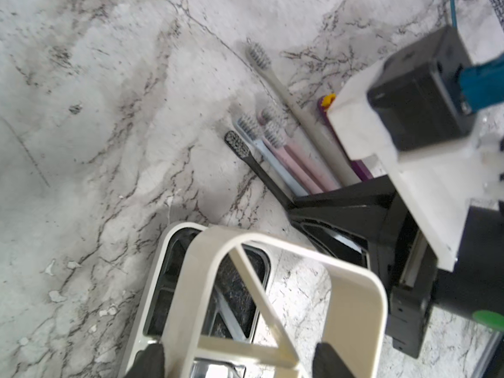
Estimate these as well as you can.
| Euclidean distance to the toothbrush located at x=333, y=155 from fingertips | 188 millimetres. |
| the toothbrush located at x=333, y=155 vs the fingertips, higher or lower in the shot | Higher. |
